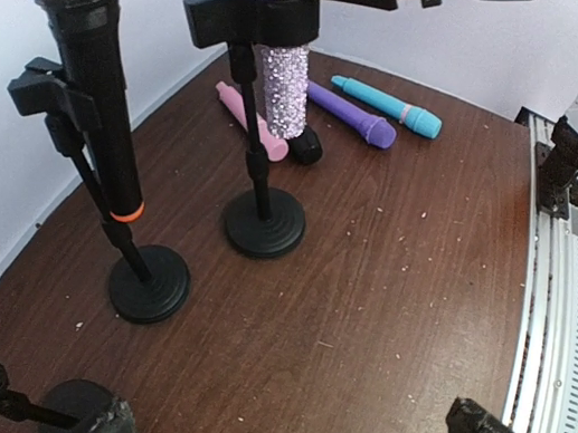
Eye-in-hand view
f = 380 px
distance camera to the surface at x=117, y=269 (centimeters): 45.4
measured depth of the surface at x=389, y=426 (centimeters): 36.2
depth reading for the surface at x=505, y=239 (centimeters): 51.8
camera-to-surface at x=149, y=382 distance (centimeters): 38.4
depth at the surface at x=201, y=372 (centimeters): 39.6
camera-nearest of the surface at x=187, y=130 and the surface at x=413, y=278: surface at x=413, y=278
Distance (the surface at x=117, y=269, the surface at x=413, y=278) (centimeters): 38.8
